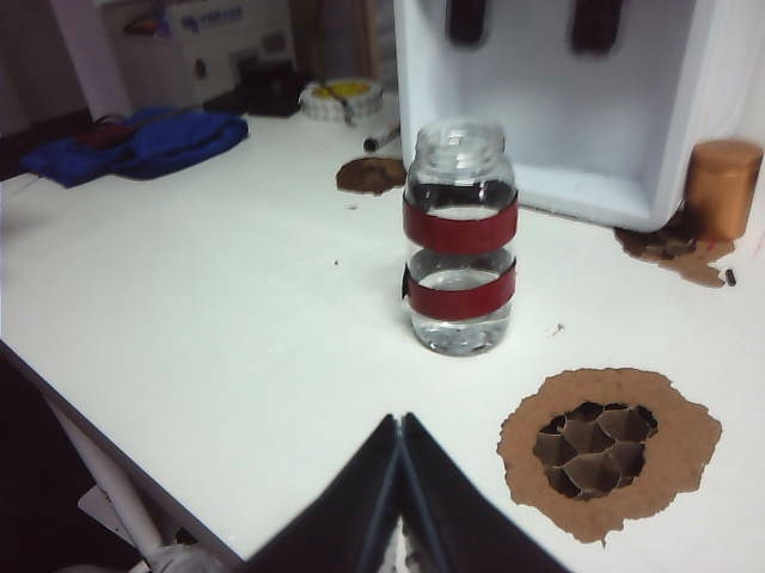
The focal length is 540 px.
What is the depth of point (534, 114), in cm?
49.9
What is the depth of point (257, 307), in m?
0.403
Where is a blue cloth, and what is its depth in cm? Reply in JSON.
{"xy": [176, 142], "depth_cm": 65.0}
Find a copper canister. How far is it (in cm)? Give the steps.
Position in the image: (723, 170)
Endpoints: (707, 238), (731, 140)
Span in pixels = √((731 - 707)² + (238 - 140)²) = 101 px
True span ≈ 7.7 cm
Distance from the camera = focal length · true span / span in pixels = 540 · 7.7 / 101 = 41.2 cm
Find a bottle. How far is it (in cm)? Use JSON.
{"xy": [460, 193], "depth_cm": 28.6}
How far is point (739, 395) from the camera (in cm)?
30.2
